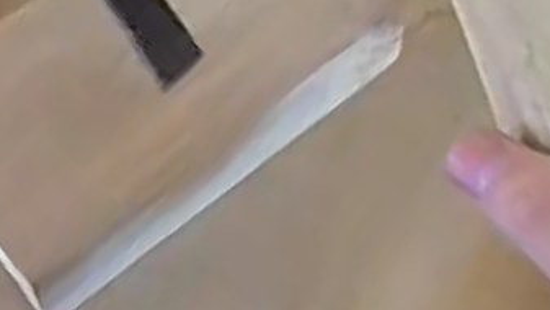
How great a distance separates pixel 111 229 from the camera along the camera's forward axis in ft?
1.156

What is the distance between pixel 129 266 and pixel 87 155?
46 millimetres

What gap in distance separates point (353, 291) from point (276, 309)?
2.7 centimetres

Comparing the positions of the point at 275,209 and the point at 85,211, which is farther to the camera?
the point at 275,209

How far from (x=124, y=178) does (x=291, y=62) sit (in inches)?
2.86

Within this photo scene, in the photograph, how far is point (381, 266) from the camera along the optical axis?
0.378 m

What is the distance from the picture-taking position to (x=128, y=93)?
372mm

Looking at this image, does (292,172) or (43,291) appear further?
(292,172)

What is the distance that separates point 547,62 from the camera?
0.242 metres

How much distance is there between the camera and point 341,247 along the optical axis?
15.08 inches

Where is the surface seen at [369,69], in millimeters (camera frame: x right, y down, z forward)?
(36, -32, 412)

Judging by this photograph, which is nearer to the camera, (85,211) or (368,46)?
(85,211)

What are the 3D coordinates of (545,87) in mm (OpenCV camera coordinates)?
(59, -15, 241)

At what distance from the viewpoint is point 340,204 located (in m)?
0.392

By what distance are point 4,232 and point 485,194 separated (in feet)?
0.565

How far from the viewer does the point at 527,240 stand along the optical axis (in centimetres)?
22.5

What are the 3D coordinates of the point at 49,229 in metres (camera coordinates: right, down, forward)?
(-0.072, 0.024, 0.347)

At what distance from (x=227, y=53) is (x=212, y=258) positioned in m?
0.073

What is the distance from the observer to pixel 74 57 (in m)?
0.379

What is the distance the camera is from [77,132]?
36.5cm

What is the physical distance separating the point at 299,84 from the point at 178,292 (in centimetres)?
8.4
